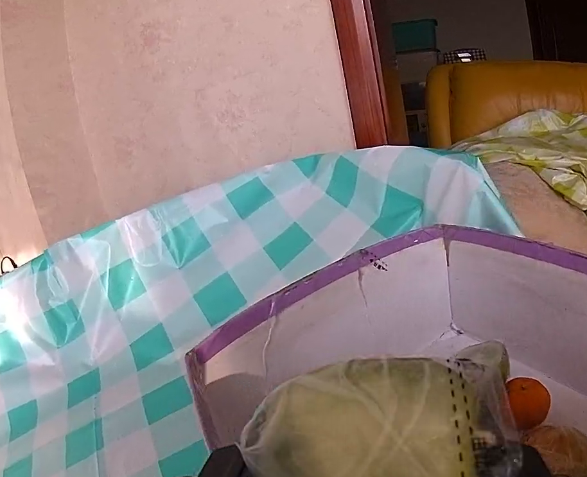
Please determine how far apart the wrapped green fruit at 372,456 and pixel 379,204 are.
A. 0.21 m
B. 0.38 m

B

what's the real distance pixel 35,297 to pixel 380,60
A. 0.42 m
B. 0.70 m
C. 1.17 m

B

Please tell me the depth of the wrapped green fruit at 372,456 as seen from the camera.
A. 0.12 m
B. 0.08 m

B

Which one is less deep in the scene, pixel 35,297 or pixel 156,33?
A. pixel 156,33
B. pixel 35,297

B

For my depth test, please say which of pixel 88,154 and pixel 379,204 is the farther object.
A. pixel 379,204
B. pixel 88,154

B

